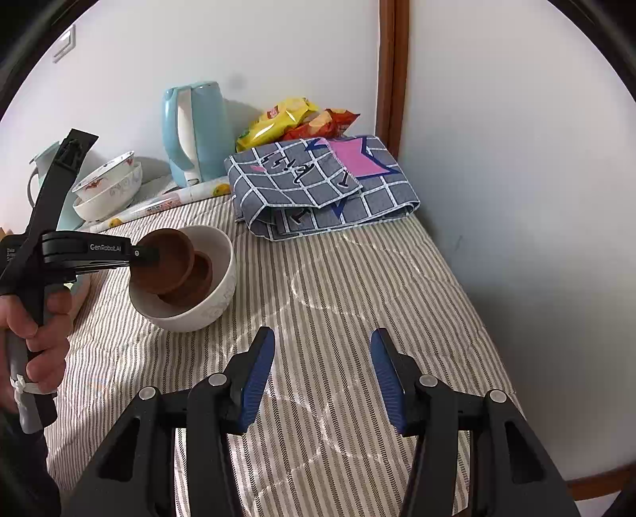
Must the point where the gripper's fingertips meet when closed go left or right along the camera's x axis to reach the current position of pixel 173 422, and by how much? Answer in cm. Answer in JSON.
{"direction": "left", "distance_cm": 5.3}

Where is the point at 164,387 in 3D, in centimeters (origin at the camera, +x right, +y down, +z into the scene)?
(-15.7, 11.6, 18.7)

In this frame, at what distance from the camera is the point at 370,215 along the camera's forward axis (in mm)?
334

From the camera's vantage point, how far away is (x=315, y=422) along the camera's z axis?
7.02 inches

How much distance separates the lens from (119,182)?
0.336 m

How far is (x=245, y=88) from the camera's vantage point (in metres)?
0.418

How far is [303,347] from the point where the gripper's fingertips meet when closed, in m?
0.103

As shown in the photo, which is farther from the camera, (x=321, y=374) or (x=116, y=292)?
(x=116, y=292)

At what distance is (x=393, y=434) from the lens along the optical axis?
16.9 centimetres

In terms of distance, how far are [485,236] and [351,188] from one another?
0.783ft

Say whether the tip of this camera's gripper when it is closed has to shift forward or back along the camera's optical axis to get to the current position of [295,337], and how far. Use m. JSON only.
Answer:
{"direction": "forward", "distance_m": 0.102}

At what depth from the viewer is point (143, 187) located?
463 mm

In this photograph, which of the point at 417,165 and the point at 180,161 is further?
the point at 417,165

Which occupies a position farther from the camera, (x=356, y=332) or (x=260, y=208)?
(x=260, y=208)

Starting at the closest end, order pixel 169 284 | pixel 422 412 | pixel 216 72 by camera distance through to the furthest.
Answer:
pixel 422 412 → pixel 169 284 → pixel 216 72

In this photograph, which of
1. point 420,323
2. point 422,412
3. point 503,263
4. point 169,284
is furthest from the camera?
point 503,263

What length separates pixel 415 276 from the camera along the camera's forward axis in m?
0.282

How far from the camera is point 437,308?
0.827 ft

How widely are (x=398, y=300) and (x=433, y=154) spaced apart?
0.351m

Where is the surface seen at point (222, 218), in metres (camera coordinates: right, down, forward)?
(-0.158, -0.083, 0.357)

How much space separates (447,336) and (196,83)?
1.773 feet

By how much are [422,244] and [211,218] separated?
12.62 inches

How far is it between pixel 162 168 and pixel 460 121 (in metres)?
0.673

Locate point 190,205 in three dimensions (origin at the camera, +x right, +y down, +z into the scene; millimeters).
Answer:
(-238, -119, 387)

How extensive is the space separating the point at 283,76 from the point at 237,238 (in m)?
0.402

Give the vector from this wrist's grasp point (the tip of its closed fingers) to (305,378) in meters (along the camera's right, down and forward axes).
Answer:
(-0.016, 0.059, 0.075)

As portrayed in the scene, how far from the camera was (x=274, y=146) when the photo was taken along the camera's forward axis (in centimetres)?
35.8
